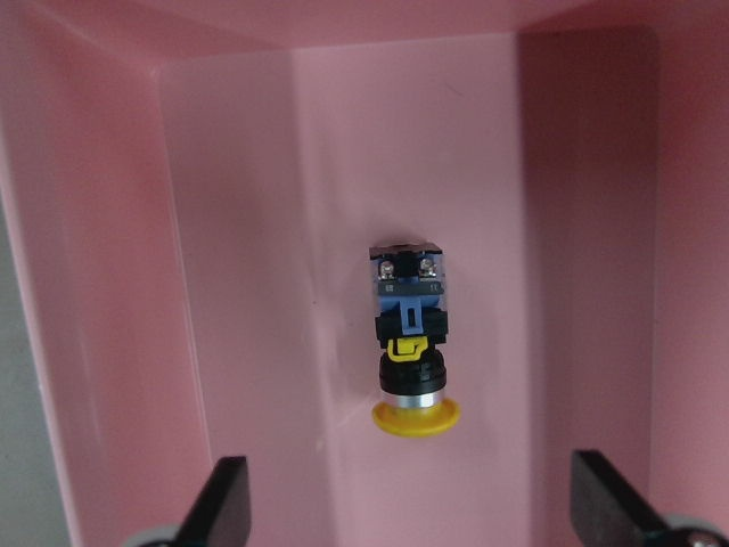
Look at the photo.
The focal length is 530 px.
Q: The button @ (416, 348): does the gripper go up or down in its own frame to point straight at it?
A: Up.
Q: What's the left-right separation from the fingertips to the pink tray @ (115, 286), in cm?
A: Left by 10.4 centimetres.
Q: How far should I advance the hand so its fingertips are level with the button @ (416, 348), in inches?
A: 2.1 inches.
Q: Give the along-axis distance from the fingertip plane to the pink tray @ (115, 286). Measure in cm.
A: 3.8 centimetres.
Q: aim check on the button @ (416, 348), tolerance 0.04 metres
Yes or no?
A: Yes.
